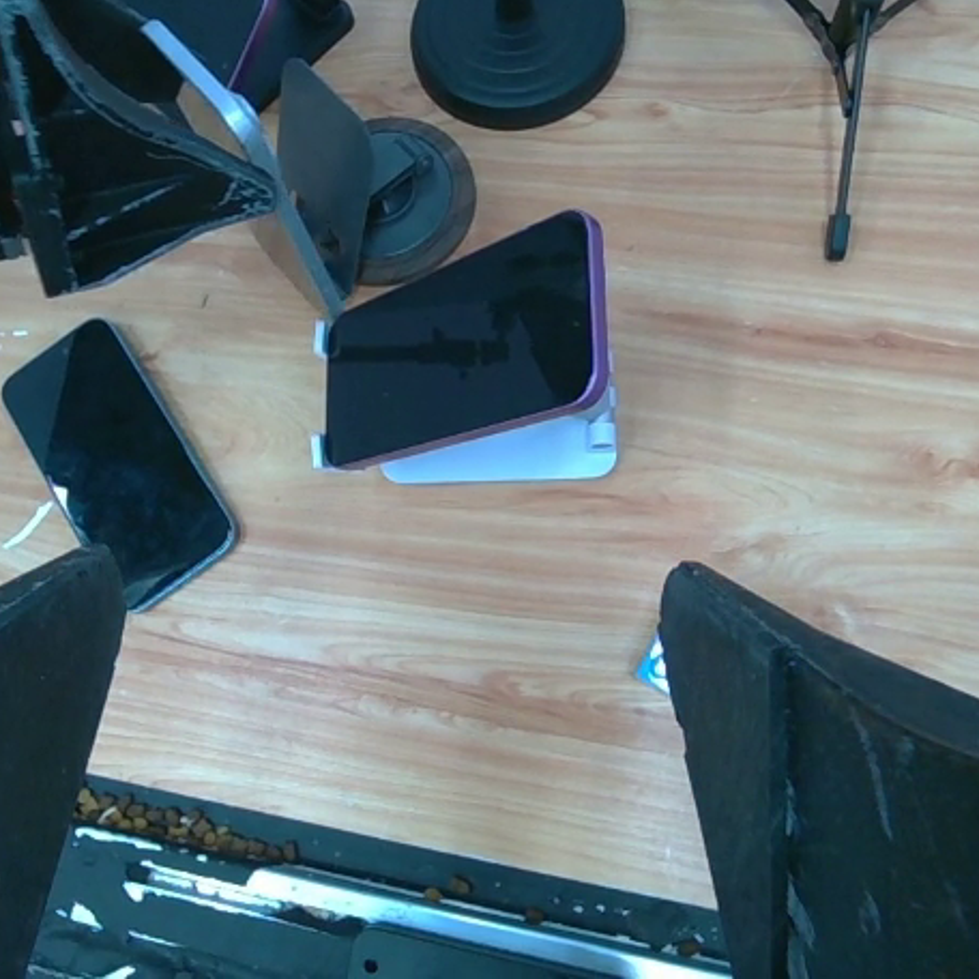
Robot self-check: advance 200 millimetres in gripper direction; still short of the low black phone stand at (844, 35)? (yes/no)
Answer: Yes
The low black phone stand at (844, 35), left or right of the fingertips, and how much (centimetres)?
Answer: 20.5 centimetres right
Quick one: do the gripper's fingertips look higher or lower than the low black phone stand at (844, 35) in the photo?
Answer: Lower
